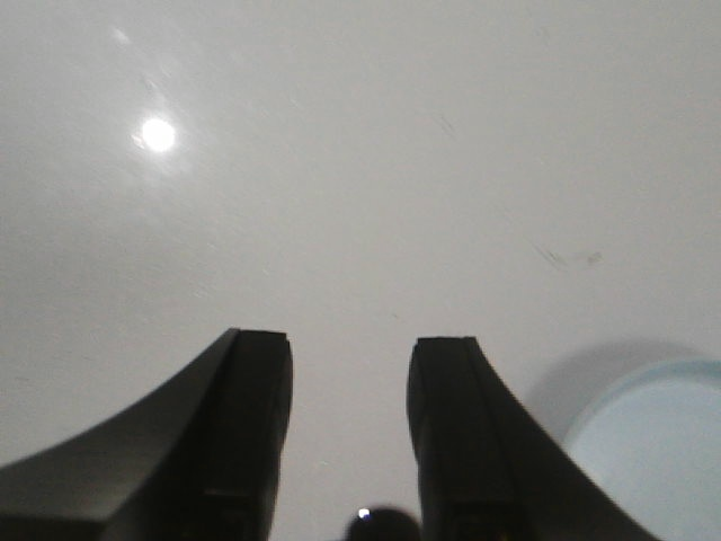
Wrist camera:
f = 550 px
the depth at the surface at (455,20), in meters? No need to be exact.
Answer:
About 0.33 meters.
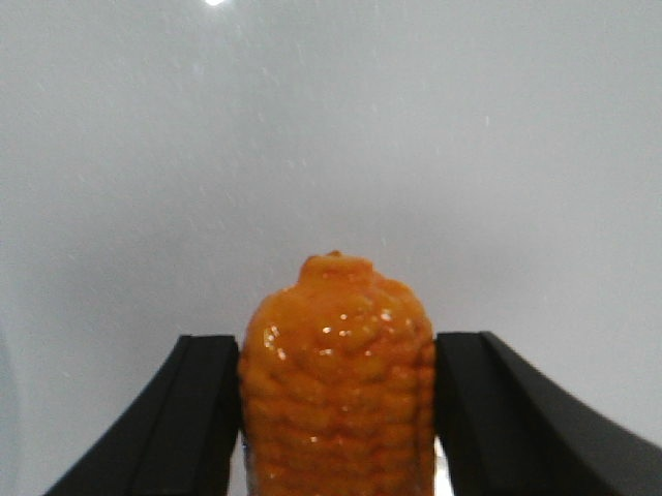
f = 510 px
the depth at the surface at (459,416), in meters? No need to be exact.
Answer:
About 0.09 meters.
